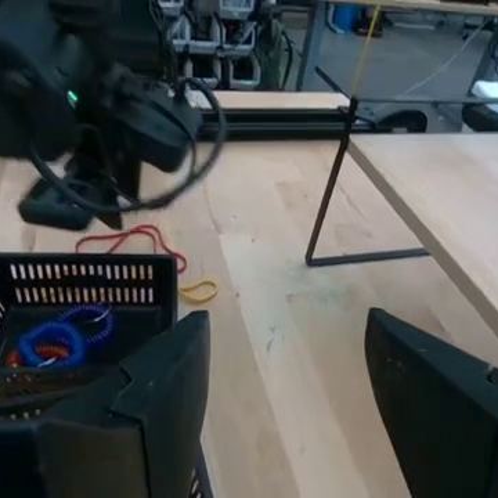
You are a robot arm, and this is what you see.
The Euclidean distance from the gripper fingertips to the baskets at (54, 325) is 292 mm.
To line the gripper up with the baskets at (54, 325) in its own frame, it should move 159 mm to the left and 122 mm down.
